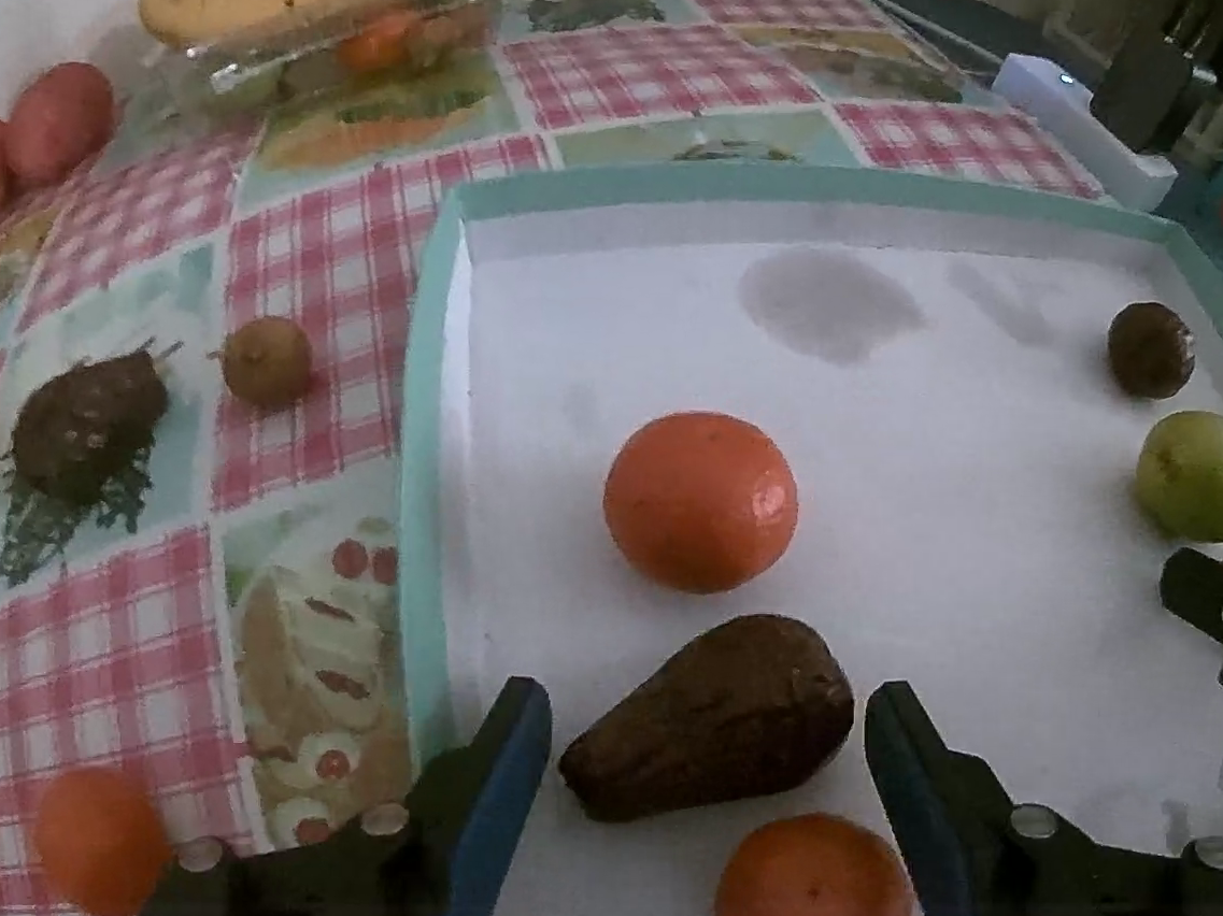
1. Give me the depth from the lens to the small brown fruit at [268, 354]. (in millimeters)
Maybe 145 millimeters.
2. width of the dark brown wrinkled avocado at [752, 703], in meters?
That'd be about 0.029 meters.
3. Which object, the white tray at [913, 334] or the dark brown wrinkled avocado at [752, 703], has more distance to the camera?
The white tray is farther.
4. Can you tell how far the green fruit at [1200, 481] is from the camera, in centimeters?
Around 15.1 centimeters.
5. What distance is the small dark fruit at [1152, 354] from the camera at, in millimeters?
182 millimeters.
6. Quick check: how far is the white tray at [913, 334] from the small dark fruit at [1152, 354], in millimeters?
Approximately 87 millimeters.
